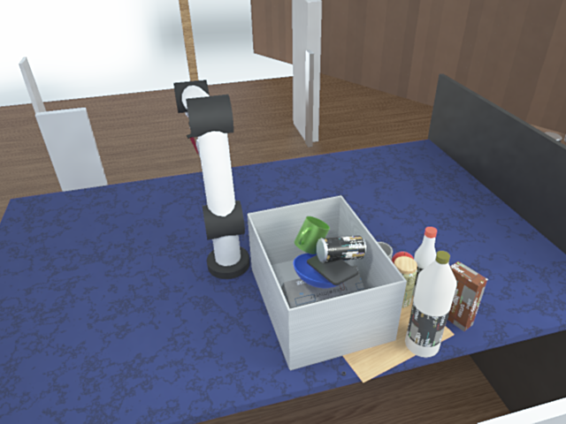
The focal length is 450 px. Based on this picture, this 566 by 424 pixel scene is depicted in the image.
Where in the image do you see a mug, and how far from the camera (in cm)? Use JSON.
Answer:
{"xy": [310, 234], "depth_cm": 126.0}

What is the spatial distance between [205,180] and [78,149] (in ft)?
5.497

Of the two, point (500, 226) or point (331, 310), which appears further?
point (500, 226)

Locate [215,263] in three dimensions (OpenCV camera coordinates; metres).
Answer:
(-0.215, 0.164, 1.435)

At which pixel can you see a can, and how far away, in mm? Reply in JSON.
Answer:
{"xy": [340, 248], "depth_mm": 1195}

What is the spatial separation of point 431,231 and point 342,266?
26.7cm

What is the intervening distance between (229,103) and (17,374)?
0.883 meters

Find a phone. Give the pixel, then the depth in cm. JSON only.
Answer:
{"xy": [333, 270], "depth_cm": 117.1}

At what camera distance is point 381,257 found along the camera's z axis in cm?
119.3

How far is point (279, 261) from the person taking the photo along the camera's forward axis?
1475 millimetres

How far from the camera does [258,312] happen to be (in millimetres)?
1311

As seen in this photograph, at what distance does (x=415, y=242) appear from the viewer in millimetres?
1554

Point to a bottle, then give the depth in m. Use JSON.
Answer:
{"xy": [431, 306], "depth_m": 1.067}

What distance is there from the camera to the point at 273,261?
1464mm

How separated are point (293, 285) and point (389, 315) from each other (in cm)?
27.5

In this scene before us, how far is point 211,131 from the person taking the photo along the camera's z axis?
3.941ft

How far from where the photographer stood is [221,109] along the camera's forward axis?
1.181 metres

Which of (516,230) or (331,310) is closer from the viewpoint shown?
(331,310)

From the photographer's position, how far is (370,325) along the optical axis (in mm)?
1144

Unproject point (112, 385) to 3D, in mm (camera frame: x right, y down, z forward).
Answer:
(-423, 432, 1125)

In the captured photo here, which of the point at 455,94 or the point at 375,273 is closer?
the point at 375,273
